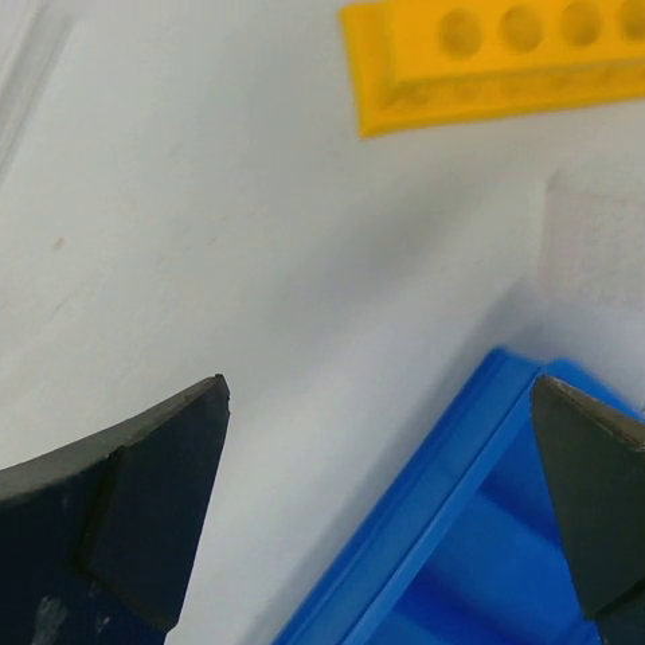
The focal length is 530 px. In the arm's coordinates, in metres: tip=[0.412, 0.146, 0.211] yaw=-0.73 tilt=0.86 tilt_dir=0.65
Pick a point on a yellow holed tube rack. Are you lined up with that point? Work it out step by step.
Yellow holed tube rack: pixel (432, 61)
Where the gripper would land if lowered vertically: (319, 339)
Error right in the picture ~ 0.045 m
Error up in the picture ~ 0.136 m
Picture right, in the arm's axes = (cos(yaw), sin(yaw)) = (cos(-0.73), sin(-0.73)) = (0.745, -0.667)
Picture up, in the arm's axes = (-sin(yaw), cos(yaw)) = (0.667, 0.745)
Move = error right * picture right + error up * picture up = 0.045 * (0.745, -0.667) + 0.136 * (0.667, 0.745) = (0.124, 0.071) m
Target = tip + move = (0.412, 0.146) + (0.124, 0.071) = (0.536, 0.217) m
Length of the move = sqrt(0.124**2 + 0.071**2) = 0.143 m
Lined up (within 0.02 m)? 0.143 >= 0.02, so no
